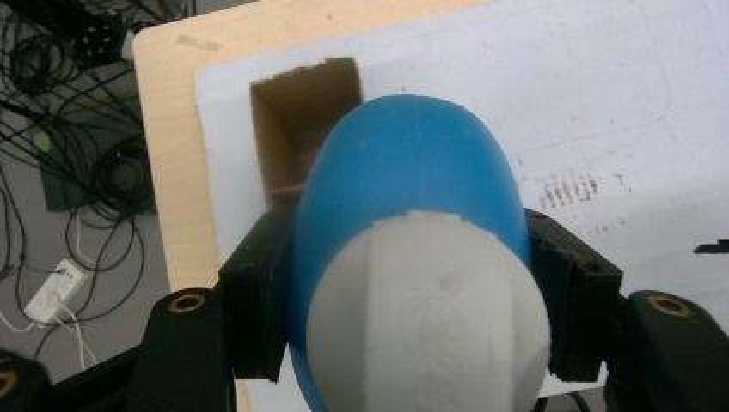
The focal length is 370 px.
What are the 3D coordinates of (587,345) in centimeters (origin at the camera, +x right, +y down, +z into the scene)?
(4.5, 2.8, 7.5)

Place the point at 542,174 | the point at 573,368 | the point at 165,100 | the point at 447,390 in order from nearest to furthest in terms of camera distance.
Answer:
the point at 447,390 → the point at 573,368 → the point at 542,174 → the point at 165,100

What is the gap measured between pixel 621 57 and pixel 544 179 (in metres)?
0.19

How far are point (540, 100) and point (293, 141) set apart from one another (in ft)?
1.05

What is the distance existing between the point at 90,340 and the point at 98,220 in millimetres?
395

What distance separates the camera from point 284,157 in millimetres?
415

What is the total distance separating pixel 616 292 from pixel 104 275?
1.48m

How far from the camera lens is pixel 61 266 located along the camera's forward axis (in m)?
1.24

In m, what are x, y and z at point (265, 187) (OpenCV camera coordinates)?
(-0.086, -0.016, 0.323)

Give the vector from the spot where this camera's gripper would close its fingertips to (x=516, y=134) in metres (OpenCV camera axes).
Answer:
(0.183, -0.099, 0.360)

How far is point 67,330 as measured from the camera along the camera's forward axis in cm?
122.0

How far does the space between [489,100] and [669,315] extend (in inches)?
17.96

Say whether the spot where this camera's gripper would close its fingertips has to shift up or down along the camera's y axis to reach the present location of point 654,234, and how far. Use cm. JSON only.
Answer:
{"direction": "down", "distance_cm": 2.6}

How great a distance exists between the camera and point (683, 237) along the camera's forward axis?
0.45 m

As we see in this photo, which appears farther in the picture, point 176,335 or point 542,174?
point 542,174

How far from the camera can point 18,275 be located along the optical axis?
1245mm

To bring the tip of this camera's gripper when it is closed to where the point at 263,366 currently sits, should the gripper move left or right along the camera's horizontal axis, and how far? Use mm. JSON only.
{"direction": "left", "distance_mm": 30}

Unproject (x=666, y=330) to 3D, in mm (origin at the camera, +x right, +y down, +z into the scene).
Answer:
(49, 20, 60)

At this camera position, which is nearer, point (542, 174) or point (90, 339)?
point (542, 174)

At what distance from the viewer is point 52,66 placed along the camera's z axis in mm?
1235

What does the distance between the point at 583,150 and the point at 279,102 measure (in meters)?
0.37

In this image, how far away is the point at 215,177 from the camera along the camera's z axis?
0.50 metres

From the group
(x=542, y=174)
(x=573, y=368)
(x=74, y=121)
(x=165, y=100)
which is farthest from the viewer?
(x=74, y=121)

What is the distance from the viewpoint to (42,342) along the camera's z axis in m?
1.22

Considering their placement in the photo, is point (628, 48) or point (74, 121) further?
point (74, 121)

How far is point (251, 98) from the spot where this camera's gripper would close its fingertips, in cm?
26.5

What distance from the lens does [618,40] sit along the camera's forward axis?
0.47 meters
